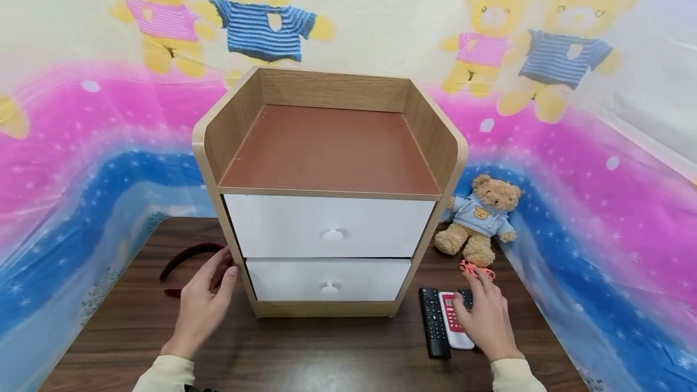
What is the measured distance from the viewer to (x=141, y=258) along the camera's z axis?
0.67 metres

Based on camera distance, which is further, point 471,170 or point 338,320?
point 471,170

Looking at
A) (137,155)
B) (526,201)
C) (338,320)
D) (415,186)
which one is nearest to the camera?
(415,186)

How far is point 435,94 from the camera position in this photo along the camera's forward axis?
0.64 m

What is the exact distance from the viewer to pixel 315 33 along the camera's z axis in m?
0.56

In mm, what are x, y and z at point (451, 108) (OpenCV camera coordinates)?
(237, -239, 658)

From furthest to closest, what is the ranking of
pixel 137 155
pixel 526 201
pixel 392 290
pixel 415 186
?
1. pixel 526 201
2. pixel 137 155
3. pixel 392 290
4. pixel 415 186

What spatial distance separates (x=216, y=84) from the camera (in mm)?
581

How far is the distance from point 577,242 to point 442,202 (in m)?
0.41

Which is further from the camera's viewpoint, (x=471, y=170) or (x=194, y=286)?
(x=471, y=170)

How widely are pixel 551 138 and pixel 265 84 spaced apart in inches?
26.39

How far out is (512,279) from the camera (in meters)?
0.74

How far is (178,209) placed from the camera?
0.75 metres

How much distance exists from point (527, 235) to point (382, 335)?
1.603 ft

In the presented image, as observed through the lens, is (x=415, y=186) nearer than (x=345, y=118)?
Yes

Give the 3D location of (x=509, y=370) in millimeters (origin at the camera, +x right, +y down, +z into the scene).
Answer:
(222, 273, 389)

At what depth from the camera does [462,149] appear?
31.5 centimetres

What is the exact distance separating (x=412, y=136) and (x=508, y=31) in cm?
34.9

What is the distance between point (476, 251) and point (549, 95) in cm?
45.7

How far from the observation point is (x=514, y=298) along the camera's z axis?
0.69m

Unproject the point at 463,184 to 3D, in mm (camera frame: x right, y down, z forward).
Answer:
(334, -45, 828)

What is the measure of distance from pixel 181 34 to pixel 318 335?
71.9cm

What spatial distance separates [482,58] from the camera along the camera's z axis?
598 mm
